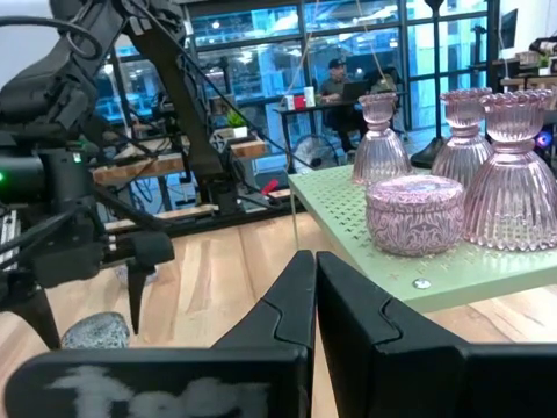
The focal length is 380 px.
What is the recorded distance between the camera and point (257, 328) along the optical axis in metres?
0.064

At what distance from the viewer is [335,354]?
0.085 metres

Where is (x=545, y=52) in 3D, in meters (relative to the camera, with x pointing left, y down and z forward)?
(-2.349, -1.371, 3.216)

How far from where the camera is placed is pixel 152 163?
167.9 centimetres

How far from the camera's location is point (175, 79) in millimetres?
596

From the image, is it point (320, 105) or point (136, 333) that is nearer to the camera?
point (136, 333)

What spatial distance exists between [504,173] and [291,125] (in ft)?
12.769

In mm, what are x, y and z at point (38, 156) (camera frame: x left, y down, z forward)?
(214, -47, 337)

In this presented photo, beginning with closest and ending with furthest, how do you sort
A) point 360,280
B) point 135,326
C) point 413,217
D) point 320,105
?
point 360,280
point 413,217
point 135,326
point 320,105

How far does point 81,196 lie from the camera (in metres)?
0.356

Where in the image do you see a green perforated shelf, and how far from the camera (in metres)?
[520, 269], 0.208 metres

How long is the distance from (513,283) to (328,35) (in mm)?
4685

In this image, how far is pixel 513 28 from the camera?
3467 millimetres

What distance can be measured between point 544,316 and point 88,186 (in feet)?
1.536

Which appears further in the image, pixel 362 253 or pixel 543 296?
pixel 543 296

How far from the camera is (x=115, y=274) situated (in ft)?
1.980

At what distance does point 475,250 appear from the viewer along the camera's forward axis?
237mm

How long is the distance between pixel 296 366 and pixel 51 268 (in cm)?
35.0
